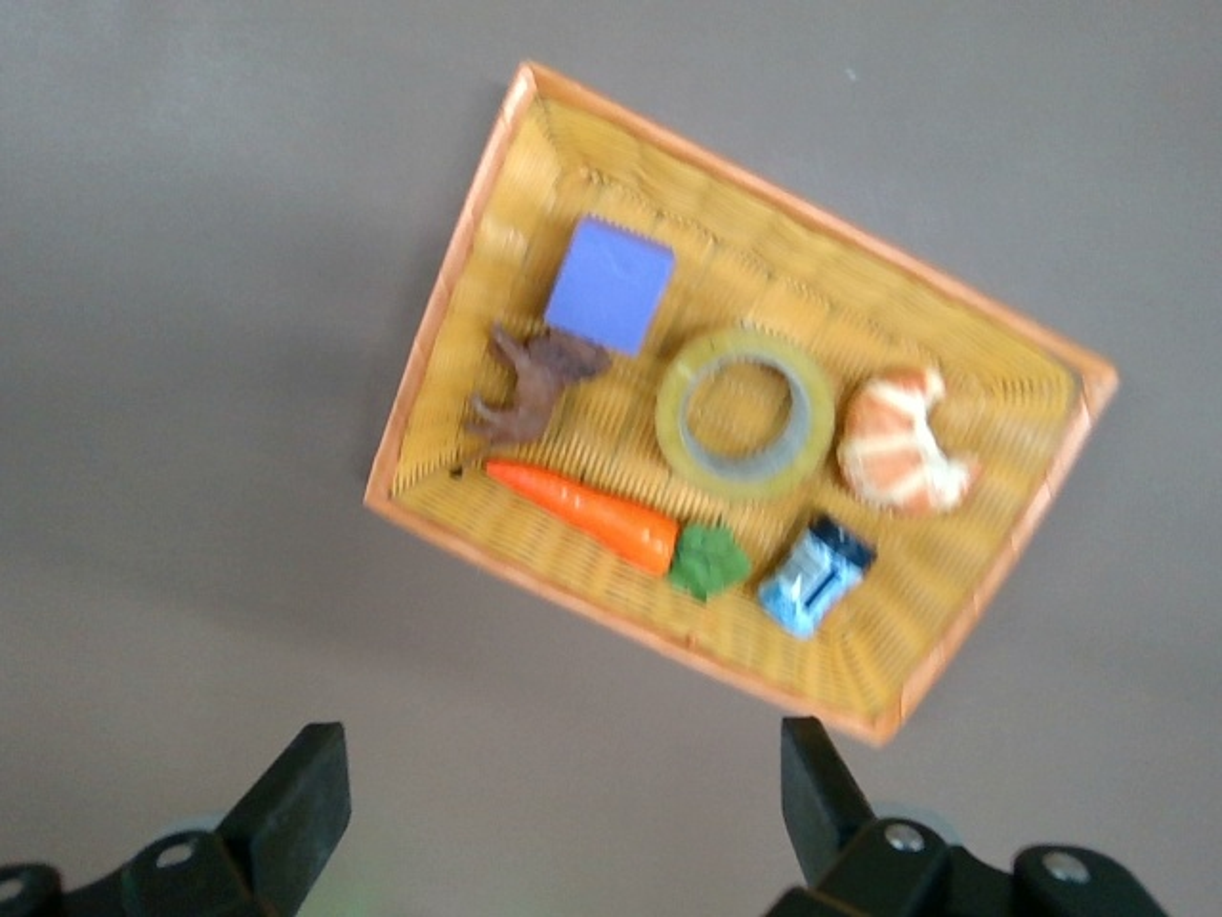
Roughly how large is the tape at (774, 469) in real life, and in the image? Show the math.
Actual size: about 11.6 cm
Edges: (655, 413), (833, 413)
Size in pixels = 833 - 655 = 178 px
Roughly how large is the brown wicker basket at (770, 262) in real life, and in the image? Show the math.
Actual size: about 39.9 cm
Edges: (439, 279), (1007, 572)
Size in pixels = sqrt((1007 - 439)^2 + (572 - 279)^2) = 639 px
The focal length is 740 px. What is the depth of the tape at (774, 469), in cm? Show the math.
Distance from the camera = focal length * actual size / size in pixels = 740 * 11.6 / 178 = 48.2 cm
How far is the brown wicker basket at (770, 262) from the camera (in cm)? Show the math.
Distance from the camera = focal length * actual size / size in pixels = 740 * 39.9 / 639 = 46.2 cm
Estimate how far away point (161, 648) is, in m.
0.57
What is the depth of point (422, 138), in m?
0.47
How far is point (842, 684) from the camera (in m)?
0.53
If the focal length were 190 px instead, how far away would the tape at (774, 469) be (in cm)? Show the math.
Distance from the camera = focal length * actual size / size in pixels = 190 * 11.6 / 178 = 12.4 cm
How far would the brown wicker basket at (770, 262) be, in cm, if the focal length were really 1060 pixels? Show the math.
Distance from the camera = focal length * actual size / size in pixels = 1060 * 39.9 / 639 = 66.2 cm
